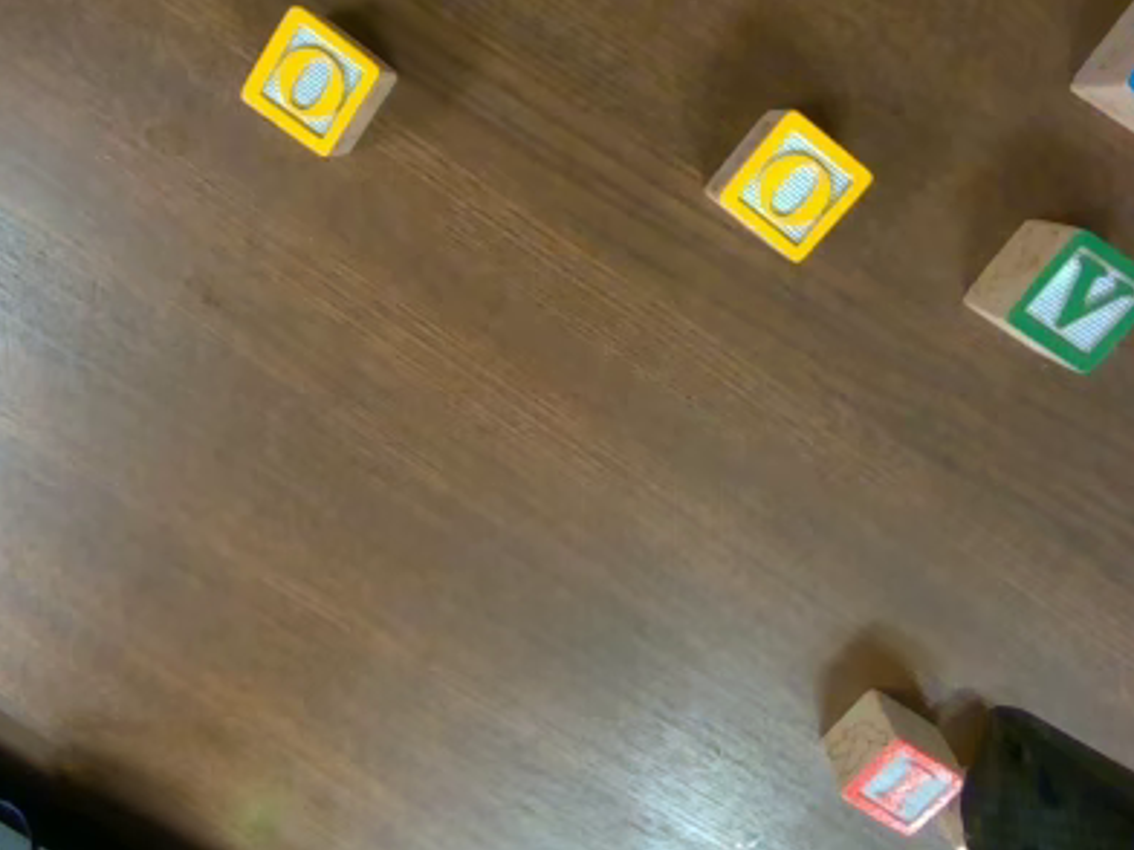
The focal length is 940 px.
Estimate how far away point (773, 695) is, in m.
0.34
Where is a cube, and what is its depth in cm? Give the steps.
Pixel: (316, 88)
Opposite edges: (263, 49), (369, 119)
Apparent size = √((369 - 263)² + (119 - 49)²) = 127 px
Real size ≈ 3.5 cm
Distance from the camera = focal length · real size / apparent size = 940 · 3.5 / 127 = 25.9 cm
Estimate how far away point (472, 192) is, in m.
0.30
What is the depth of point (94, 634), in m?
0.37
